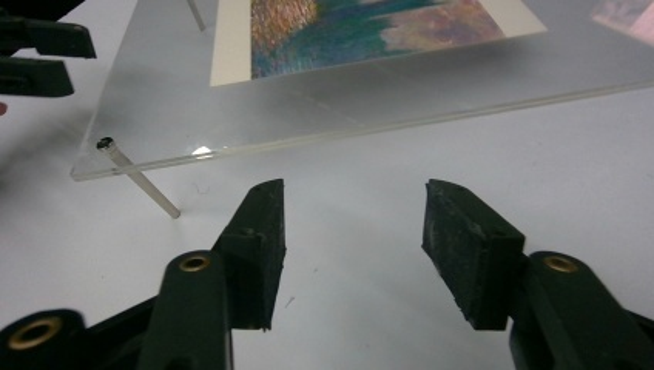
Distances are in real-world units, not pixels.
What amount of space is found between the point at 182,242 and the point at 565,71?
0.245 meters

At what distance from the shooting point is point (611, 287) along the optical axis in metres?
0.132

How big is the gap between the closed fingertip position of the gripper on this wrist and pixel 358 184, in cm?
7.8

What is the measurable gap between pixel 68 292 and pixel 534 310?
0.247 m

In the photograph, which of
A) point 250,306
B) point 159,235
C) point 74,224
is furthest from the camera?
point 74,224

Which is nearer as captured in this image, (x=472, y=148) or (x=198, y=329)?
(x=198, y=329)

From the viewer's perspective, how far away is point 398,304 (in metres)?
0.150

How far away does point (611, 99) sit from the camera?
0.175m

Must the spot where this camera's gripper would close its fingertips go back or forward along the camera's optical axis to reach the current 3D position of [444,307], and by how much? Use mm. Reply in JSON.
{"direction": "forward", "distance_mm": 32}

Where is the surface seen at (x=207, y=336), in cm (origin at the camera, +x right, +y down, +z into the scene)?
(-1.8, 2.3, 5.1)

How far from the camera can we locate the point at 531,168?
0.547 ft

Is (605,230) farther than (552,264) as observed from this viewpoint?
Yes

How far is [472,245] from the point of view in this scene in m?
0.072

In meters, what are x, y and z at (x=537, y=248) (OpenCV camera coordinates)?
(0.093, 0.028, 0.146)

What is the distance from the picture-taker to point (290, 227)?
0.186 meters

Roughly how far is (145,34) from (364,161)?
0.318 m

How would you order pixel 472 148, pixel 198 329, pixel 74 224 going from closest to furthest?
pixel 198 329, pixel 472 148, pixel 74 224

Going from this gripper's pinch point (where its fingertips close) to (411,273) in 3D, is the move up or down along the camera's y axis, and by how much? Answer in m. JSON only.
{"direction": "down", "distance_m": 0.035}

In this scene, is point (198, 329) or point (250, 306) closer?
point (198, 329)

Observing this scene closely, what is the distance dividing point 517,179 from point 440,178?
37mm

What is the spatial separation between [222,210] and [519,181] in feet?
0.541

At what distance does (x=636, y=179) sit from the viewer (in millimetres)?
150

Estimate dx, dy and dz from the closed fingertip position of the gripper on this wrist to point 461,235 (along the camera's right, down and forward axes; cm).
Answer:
(2.2, 0.5, -3.5)

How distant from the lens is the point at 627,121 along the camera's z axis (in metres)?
0.166

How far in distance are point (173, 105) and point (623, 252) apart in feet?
0.995

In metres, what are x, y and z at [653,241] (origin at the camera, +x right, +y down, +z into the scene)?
(0.133, 0.023, 0.136)

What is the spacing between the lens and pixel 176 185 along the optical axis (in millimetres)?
228
